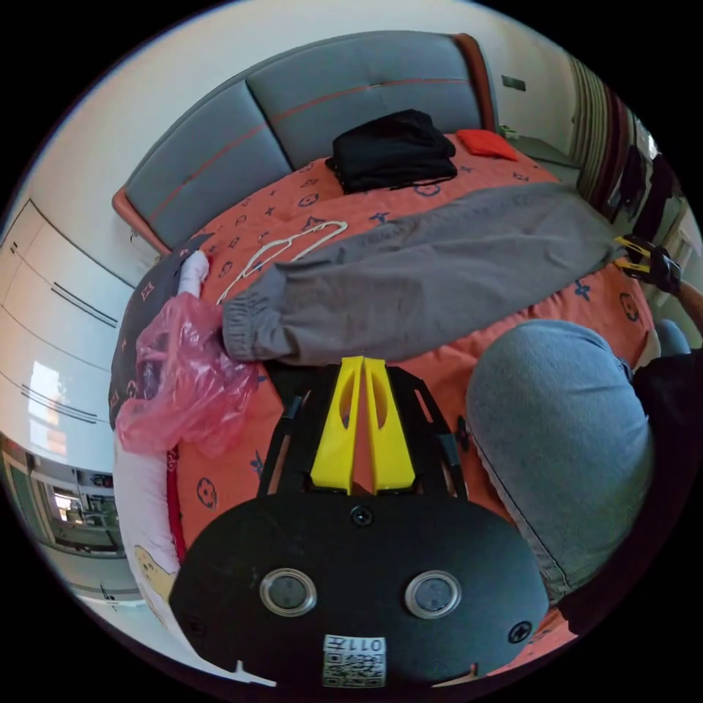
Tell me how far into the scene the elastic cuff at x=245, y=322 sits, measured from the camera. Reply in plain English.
About 36.5 centimetres from the camera.
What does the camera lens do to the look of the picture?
It gives a round fisheye view with curved edges and black corners.
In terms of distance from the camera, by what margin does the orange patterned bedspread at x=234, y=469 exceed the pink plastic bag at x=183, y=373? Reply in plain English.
It's 7.4 centimetres farther away.
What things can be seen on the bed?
Grey pants, folded black fabric, a white hanger, a pink plastic bag and a red folded item.
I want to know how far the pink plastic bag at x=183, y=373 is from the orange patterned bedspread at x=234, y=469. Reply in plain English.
22.9 centimetres
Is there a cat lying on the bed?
No, there is no cat on the bed.
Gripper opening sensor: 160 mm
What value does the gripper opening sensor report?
The gripper opening sensor reports 160 mm.
